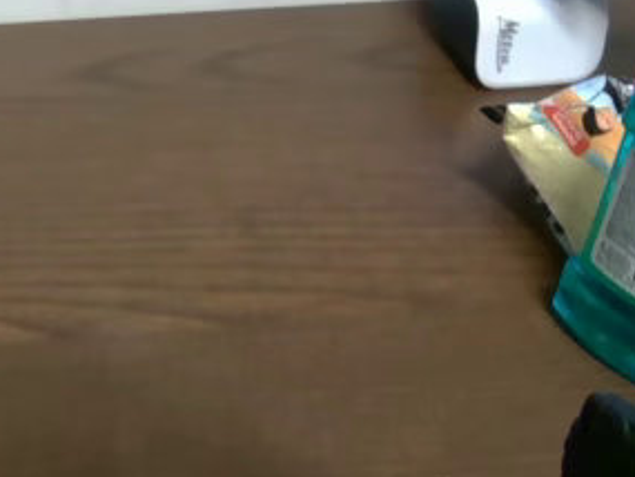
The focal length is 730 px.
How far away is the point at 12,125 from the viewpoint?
433 millimetres

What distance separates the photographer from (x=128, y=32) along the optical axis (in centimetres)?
54.5

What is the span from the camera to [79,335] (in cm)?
30.8

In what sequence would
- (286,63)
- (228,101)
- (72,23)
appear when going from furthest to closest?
(72,23)
(286,63)
(228,101)

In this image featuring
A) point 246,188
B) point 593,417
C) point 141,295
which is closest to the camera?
point 593,417

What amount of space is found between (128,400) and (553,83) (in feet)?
1.185

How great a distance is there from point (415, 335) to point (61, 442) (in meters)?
0.153

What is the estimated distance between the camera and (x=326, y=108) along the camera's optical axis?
468 millimetres

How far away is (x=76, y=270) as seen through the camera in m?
0.338

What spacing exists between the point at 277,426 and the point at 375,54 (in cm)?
32.8

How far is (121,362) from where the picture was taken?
0.299 meters

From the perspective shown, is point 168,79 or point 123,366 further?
point 168,79

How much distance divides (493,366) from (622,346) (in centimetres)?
4.9

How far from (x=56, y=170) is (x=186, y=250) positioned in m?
0.105

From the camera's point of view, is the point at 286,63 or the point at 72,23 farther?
the point at 72,23

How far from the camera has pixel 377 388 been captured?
0.302 metres

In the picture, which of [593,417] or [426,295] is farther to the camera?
[426,295]

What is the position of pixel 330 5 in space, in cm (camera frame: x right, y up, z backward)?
(1.0, 19.5, -60.0)

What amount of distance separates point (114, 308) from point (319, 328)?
0.092 meters

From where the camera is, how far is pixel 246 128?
0.446 metres

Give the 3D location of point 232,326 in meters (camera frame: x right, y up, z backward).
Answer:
(-0.038, -0.038, -0.320)

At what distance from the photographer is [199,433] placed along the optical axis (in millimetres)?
277

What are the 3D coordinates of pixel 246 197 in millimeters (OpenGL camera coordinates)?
(-40, 22, -392)
